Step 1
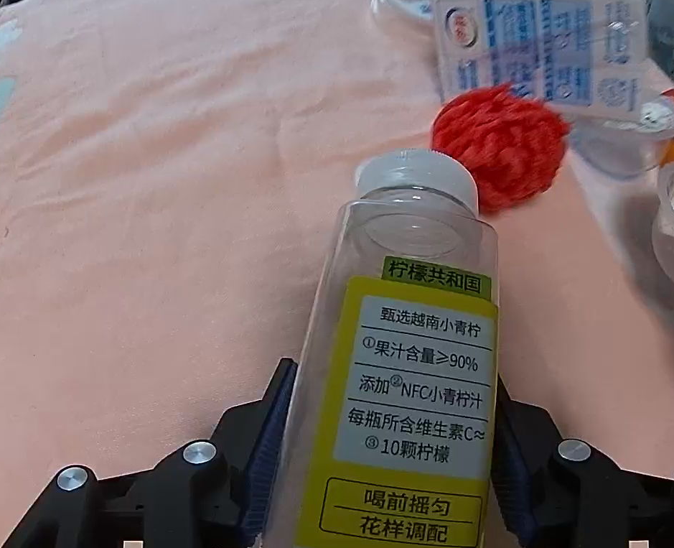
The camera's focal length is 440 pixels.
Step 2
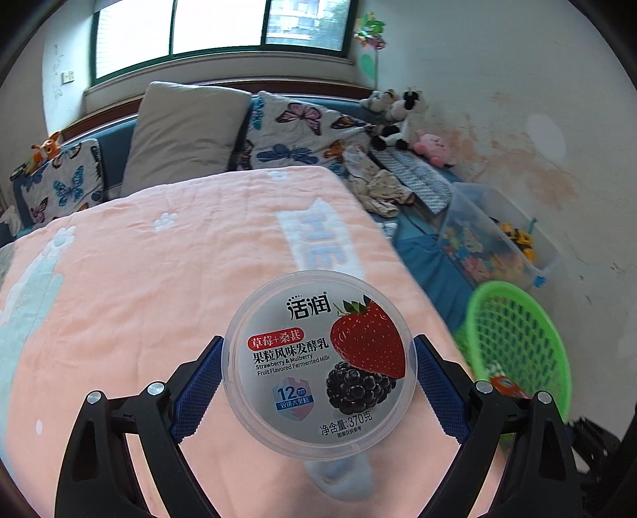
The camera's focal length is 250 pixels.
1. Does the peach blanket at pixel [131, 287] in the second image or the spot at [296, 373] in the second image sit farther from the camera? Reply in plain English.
The peach blanket at pixel [131, 287] in the second image is further.
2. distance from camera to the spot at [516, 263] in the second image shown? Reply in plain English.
About 54.8 centimetres from the camera.
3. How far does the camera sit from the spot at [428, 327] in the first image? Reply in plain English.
It's 9.0 centimetres away.
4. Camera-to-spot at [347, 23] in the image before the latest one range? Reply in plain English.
That's 26.4 centimetres.
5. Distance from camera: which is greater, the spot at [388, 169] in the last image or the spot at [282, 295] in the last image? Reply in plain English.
The spot at [388, 169] in the last image, I'd say.
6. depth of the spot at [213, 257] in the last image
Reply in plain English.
I'd say 28.8 centimetres.
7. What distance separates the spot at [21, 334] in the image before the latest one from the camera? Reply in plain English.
Roughly 15.5 centimetres from the viewpoint.
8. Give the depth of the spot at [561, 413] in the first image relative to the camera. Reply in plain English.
Maybe 14.5 centimetres.
